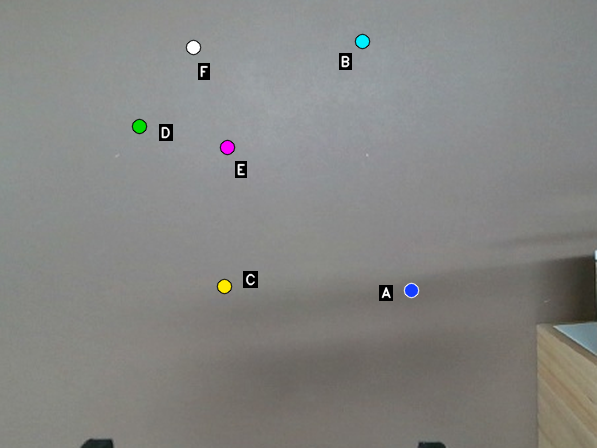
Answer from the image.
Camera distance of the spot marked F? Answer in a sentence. The spot marked F sits about 55.6 centimeters away.
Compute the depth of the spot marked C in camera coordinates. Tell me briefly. 58.0 centimeters.
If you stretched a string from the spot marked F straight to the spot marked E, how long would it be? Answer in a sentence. They're about 11.0 centimeters apart.
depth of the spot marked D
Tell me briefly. Close to 56.7 centimeters.
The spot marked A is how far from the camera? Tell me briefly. Roughly 56.9 centimeters from the viewpoint.
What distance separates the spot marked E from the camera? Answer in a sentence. It's roughly 56.4 centimeters from the lens.
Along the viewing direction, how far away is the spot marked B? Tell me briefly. 54.7 centimeters.
